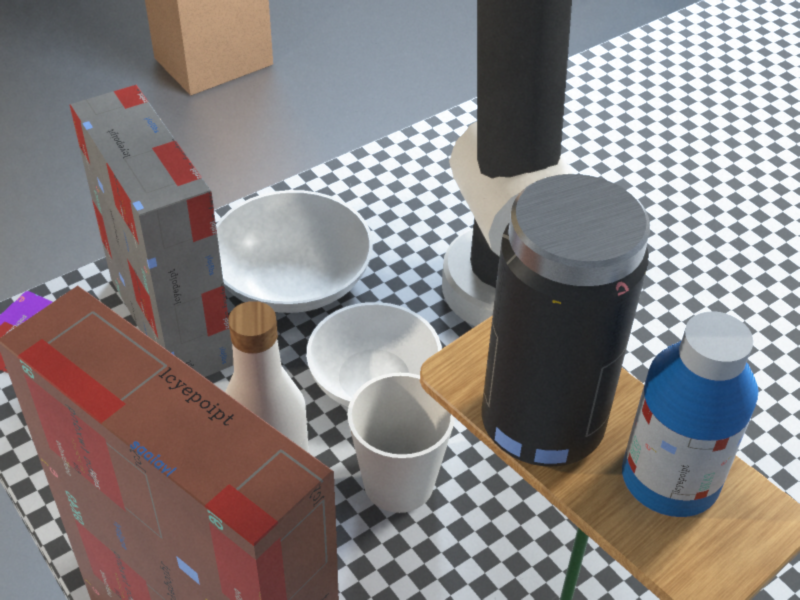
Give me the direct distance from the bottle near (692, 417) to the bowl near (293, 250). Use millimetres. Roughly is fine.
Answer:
629mm
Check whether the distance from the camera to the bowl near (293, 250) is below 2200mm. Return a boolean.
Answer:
true
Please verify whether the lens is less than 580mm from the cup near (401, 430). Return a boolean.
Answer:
false
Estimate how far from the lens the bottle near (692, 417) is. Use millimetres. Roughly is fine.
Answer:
502mm
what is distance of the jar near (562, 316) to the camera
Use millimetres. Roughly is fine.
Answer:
488mm
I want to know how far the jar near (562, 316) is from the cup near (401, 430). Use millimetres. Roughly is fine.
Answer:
426mm
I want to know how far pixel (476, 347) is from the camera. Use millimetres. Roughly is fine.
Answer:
631mm
